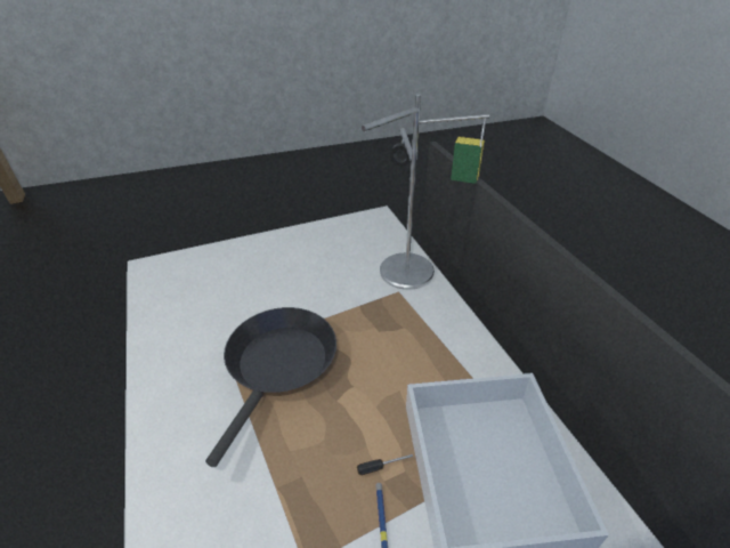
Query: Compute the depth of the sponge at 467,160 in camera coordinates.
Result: 101 centimeters
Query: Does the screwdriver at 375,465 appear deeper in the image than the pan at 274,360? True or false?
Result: false
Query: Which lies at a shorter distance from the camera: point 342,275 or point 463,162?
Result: point 463,162
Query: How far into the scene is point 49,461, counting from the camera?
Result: 178 centimeters
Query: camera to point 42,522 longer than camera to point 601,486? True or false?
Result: true
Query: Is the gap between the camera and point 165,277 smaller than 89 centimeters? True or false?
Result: false
